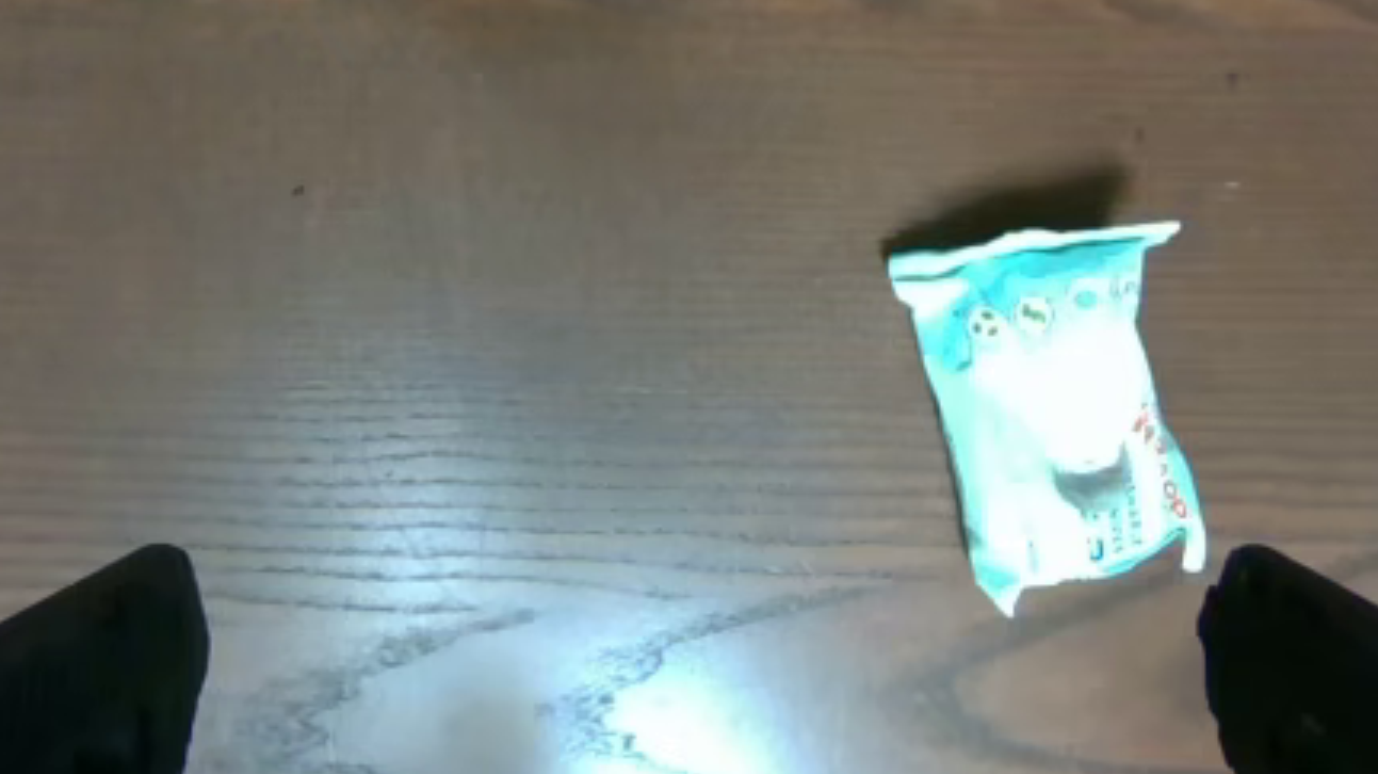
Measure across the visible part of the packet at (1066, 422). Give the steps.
Real span ≈ 10.8 cm
Edges: (1030, 232), (1096, 578)
Apparent span = sqrt((1096 - 1030)^2 + (578 - 232)^2) = 352 px
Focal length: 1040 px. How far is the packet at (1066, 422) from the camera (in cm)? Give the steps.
Distance from the camera = focal length * real span / apparent span = 1040 * 10.8 / 352 = 31.9 cm
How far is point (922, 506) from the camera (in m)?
0.33
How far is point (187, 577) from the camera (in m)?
0.10
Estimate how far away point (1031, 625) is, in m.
0.34
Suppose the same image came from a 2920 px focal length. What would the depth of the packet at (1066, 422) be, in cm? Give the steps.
Distance from the camera = focal length * real span / apparent span = 2920 * 10.8 / 352 = 89.6 cm
